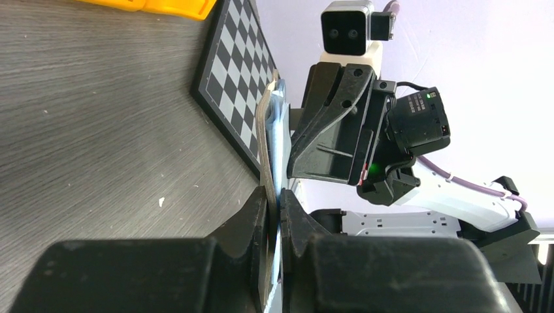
Q1. Is the camera more than 800 mm away from the spot at pixel (418, 57)? Write 1 for yes and 0 for no.
A1. 0

Q2. What is the depth value of the spot at pixel (283, 221) in mm?
A2. Approx. 96 mm.

Q3. distance camera the spot at pixel (159, 68)
Measure in mm.
A3. Approx. 310 mm.

